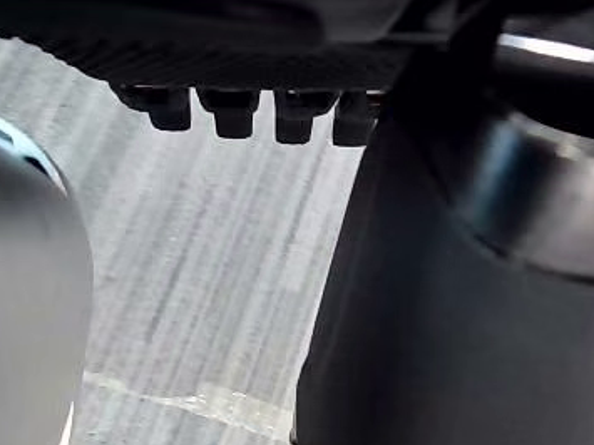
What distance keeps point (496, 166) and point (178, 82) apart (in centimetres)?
5.1

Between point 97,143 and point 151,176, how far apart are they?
66 millimetres

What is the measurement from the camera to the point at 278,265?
2.029ft

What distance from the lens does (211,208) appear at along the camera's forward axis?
0.582m

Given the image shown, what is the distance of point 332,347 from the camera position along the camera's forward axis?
2.57 inches

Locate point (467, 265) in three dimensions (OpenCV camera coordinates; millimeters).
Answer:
(16, 4, 48)

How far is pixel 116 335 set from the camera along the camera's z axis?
1.746ft

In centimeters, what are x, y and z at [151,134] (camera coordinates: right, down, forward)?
(-16.4, -9.9, 55.2)

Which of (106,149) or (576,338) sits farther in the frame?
(106,149)

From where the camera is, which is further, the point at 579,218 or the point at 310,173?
the point at 310,173

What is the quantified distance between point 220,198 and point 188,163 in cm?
5.5

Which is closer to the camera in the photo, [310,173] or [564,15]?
[564,15]

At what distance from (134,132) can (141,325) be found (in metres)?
0.212

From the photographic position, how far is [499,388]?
0.050 metres

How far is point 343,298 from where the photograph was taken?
6.4 centimetres

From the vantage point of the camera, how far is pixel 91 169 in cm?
52.4

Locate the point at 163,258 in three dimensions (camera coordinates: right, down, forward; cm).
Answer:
(-15.0, 4.0, 55.6)

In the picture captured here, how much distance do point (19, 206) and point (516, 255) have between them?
167 mm

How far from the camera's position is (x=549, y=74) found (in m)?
0.050

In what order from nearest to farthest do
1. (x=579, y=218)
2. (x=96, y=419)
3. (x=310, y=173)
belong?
(x=579, y=218) < (x=96, y=419) < (x=310, y=173)

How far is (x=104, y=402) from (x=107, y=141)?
27.7 cm

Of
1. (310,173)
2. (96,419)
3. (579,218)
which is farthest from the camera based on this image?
(310,173)

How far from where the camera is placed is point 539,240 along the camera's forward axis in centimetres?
4.5
